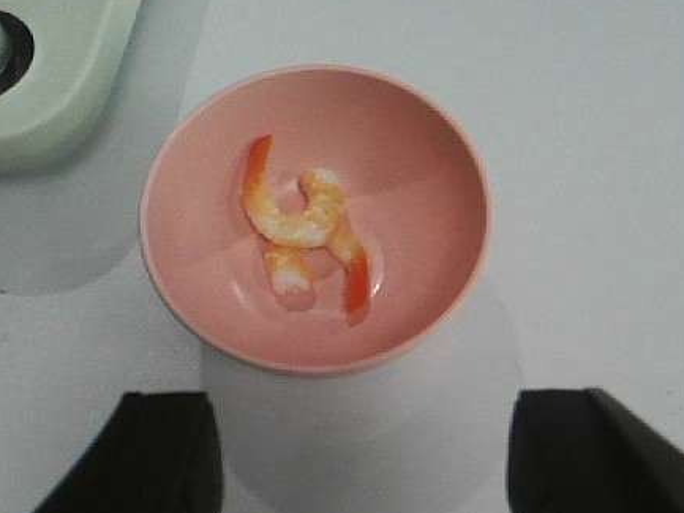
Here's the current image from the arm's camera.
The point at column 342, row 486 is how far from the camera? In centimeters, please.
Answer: 31.1 cm or so.
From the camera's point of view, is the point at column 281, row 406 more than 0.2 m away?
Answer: yes
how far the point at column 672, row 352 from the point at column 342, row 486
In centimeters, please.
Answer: About 15.1 cm apart.
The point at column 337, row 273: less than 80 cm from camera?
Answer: yes
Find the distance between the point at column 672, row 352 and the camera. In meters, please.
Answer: That's 0.333 m.
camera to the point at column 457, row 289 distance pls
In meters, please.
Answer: Around 0.285 m.
